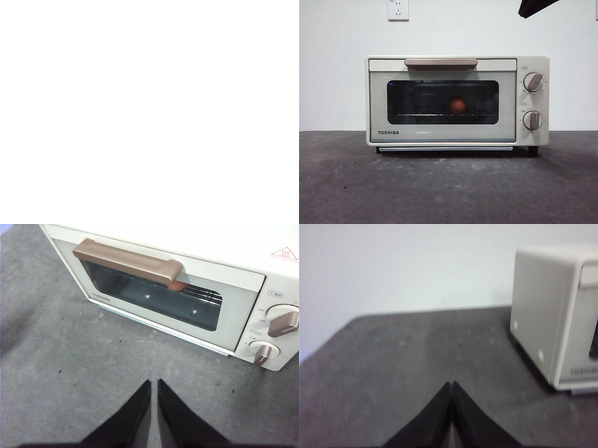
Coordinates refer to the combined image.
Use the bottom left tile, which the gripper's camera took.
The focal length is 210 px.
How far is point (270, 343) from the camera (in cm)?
25.8
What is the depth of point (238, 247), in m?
0.200
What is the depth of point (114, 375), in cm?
37.0
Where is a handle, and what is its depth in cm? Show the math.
Location: (128, 262)
Edges: (124, 272), (129, 251)
Size in the image = sqrt((129 - 124)^2 + (272 - 251)^2) = 22 px
True size: about 2.6 cm
Depth = focal length * true size / size in the image = 210 * 2.6 / 22 = 24.8 cm
